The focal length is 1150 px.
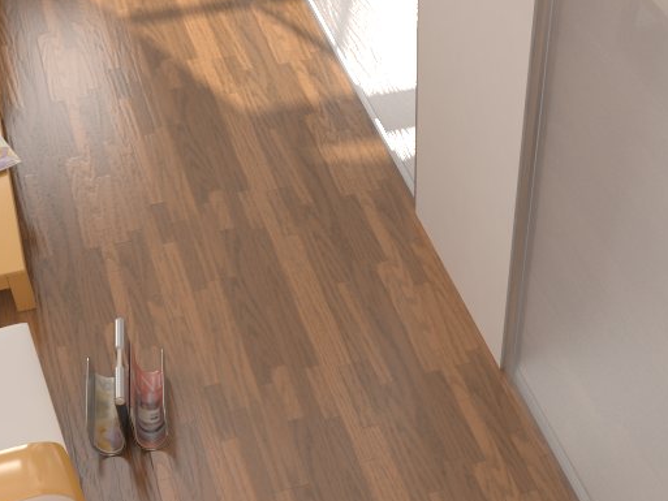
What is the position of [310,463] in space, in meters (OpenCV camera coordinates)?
(-0.06, 0.54, 2.94)

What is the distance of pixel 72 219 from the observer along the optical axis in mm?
3684

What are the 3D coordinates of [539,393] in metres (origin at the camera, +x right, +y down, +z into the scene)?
(0.53, 0.37, 2.93)

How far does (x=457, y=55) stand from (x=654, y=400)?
1.09m

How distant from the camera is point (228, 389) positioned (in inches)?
124

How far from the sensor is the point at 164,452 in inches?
118

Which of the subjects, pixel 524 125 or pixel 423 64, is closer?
pixel 524 125

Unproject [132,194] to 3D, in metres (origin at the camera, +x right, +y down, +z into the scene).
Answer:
(-0.63, -0.17, 3.77)

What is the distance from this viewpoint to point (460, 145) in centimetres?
307

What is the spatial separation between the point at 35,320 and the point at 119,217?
1.55ft

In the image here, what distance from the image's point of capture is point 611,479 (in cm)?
258

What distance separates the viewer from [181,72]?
4278mm

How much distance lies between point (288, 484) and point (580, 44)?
1320 millimetres

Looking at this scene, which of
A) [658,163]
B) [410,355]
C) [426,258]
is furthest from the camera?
[426,258]

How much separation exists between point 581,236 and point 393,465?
33.0 inches

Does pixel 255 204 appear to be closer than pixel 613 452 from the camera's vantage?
No

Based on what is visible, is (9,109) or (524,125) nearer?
(524,125)

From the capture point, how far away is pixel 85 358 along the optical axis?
10.6ft

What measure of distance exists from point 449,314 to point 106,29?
196 cm

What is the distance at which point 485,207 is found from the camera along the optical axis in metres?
2.98

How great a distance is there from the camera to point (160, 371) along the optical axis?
10.4ft

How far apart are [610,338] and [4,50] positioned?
9.26ft

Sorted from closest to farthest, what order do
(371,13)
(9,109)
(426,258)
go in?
(426,258)
(371,13)
(9,109)
